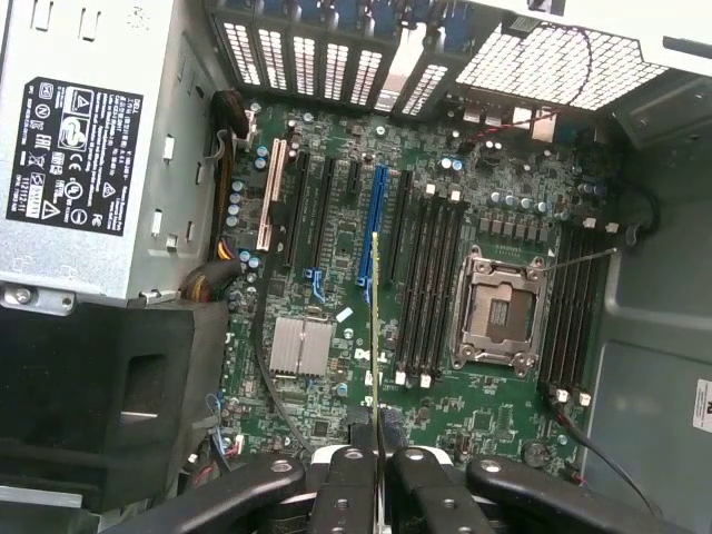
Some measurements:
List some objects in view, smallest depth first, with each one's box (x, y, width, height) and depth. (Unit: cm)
black memory slot: [284, 151, 26, 116]; 33.9 cm
black memory slot: [309, 157, 27, 111]; 34.1 cm
black memory slot: [347, 160, 15, 35]; 34.3 cm
black memory slot: [383, 170, 30, 113]; 34.6 cm
blue expansion slot: [356, 165, 32, 123]; 34.7 cm
green motherboard: [221, 101, 398, 372]; 35.3 cm
black memory slot: [396, 199, 32, 173]; 35.4 cm
black memory slot: [406, 197, 33, 179]; 35.7 cm
black memory slot: [426, 206, 38, 172]; 35.7 cm
black memory slot: [413, 198, 36, 176]; 35.9 cm
black memory slot: [540, 226, 32, 158]; 36.7 cm
black memory slot: [561, 230, 35, 155]; 37.0 cm
black memory slot: [572, 233, 35, 153]; 37.3 cm

